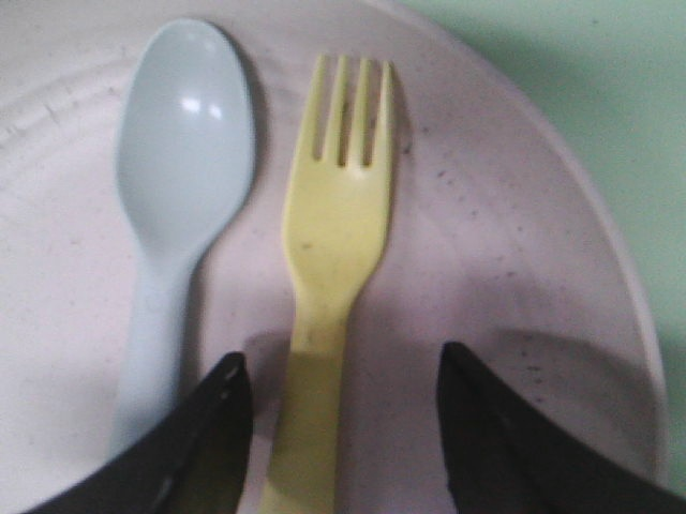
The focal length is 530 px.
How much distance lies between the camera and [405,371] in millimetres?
132

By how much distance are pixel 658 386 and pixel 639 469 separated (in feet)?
0.063

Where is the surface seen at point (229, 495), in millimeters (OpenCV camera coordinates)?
(-15, 34, 72)

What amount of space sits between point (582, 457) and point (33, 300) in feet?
0.414

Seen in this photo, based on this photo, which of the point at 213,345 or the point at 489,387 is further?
the point at 213,345

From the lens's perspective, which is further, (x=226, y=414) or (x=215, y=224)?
(x=215, y=224)

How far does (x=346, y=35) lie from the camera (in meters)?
0.119

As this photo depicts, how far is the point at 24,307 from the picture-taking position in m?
0.133

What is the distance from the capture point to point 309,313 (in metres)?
0.123

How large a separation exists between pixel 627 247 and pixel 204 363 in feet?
0.369

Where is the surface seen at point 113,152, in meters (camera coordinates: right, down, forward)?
(-0.054, -0.022, 0.127)

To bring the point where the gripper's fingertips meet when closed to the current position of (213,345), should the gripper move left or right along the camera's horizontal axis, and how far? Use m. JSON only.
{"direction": "left", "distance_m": 0.034}

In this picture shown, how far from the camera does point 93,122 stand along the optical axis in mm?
130

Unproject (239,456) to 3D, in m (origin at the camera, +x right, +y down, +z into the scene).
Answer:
(-0.015, 0.031, 0.079)

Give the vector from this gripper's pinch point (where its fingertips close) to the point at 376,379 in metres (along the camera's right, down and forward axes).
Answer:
(0.006, 0.002, 0.015)

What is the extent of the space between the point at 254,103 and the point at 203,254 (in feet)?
0.129

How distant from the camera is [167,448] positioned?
3.03 inches

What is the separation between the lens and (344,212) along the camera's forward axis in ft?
0.409

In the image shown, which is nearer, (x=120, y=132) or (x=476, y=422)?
(x=476, y=422)

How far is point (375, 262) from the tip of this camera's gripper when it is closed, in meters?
0.029

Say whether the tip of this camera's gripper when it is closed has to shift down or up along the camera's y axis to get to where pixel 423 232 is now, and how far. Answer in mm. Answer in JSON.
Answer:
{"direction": "up", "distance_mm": 35}

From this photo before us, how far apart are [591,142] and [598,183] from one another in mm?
11

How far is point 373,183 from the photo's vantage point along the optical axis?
4.91 inches

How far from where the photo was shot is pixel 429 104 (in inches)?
4.79

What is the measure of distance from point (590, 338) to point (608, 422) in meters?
0.019
